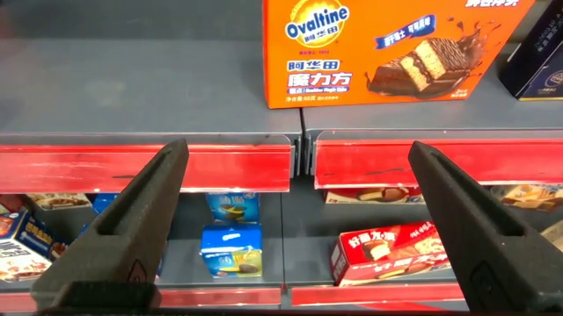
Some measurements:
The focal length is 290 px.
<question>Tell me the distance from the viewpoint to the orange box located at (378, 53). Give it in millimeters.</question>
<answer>It's about 207 millimeters away.</answer>
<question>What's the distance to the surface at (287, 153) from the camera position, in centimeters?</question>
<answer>That's 22.1 centimeters.</answer>
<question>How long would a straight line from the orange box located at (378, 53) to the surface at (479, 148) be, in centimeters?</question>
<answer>Roughly 11.1 centimeters.</answer>
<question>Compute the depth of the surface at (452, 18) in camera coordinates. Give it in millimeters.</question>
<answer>Estimated at 190 millimeters.</answer>
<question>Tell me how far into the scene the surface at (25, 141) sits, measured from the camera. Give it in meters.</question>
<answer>Close to 0.218 meters.</answer>
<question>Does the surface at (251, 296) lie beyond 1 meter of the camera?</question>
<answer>nope</answer>
